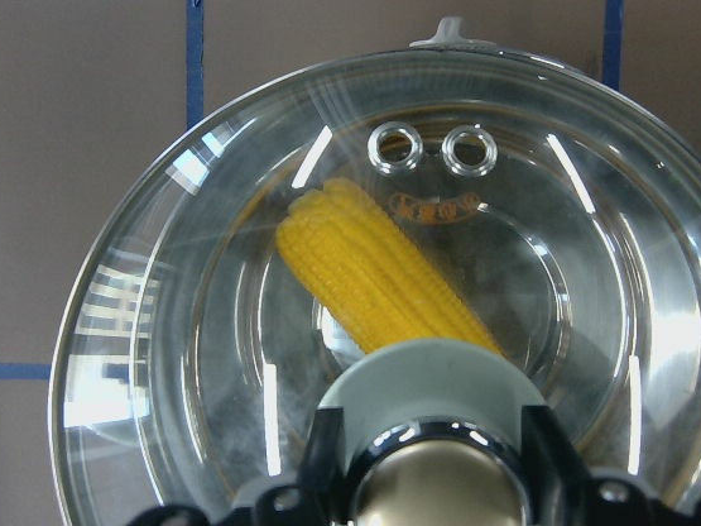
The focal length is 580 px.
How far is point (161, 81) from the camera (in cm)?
34.5
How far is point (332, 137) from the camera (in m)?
0.231
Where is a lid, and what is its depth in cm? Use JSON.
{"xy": [147, 338], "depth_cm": 22.0}
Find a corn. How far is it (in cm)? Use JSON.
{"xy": [374, 286], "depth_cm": 25.0}
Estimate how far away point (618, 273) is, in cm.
26.2
